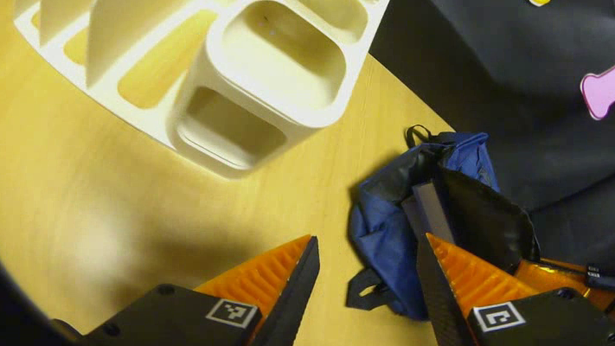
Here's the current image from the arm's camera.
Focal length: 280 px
camera depth of the spot at (517, 99)	46.5 centimeters
the spot at (202, 257)–the spot at (569, 22) distance	70.9 centimeters
the spot at (517, 99) to the spot at (452, 294) straight line	61.3 centimeters
the spot at (202, 257) depth estimate	22.3 centimeters
point-to-point distance the spot at (173, 22)–the spot at (579, 19)	69.8 centimeters
the spot at (569, 22) z distance from camera	26.2 centimeters
